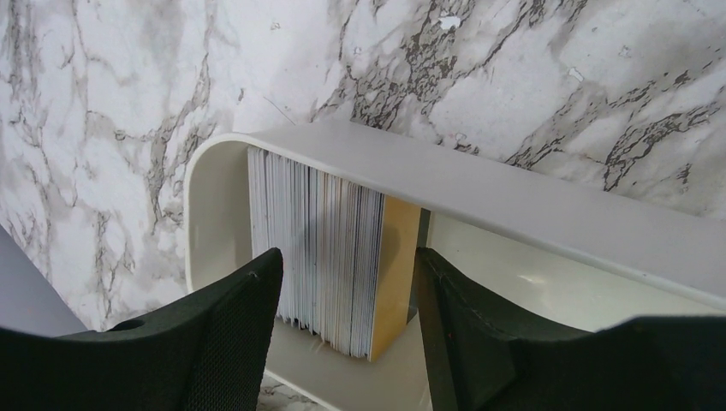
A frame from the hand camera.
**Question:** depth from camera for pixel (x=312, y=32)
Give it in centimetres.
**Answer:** It's 19.0 cm away.

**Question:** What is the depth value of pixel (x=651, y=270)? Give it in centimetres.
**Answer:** 8.9 cm.

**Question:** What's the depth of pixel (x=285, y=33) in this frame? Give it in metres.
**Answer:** Around 0.197 m.

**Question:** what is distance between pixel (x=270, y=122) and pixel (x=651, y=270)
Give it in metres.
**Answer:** Estimated: 0.192 m.

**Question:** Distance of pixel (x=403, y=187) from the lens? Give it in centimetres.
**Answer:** The depth is 11.2 cm.

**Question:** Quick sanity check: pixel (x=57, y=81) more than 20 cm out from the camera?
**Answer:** yes

